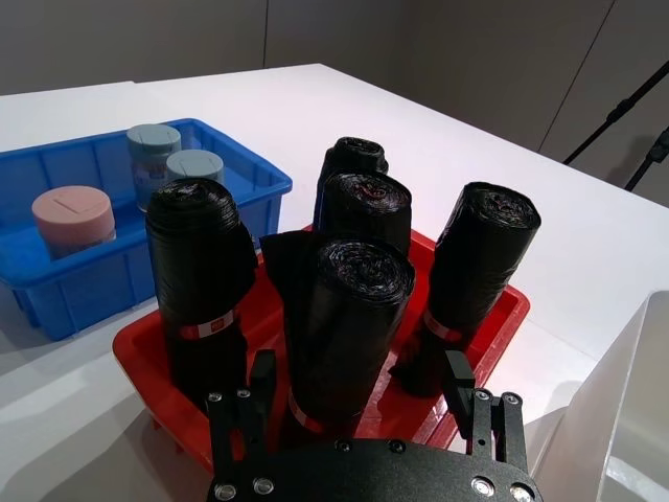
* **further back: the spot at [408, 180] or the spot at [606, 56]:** The spot at [606, 56].
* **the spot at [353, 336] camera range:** 15.8 centimetres.
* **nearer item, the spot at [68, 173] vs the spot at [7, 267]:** The spot at [7, 267].
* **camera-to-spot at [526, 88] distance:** 179.7 centimetres.
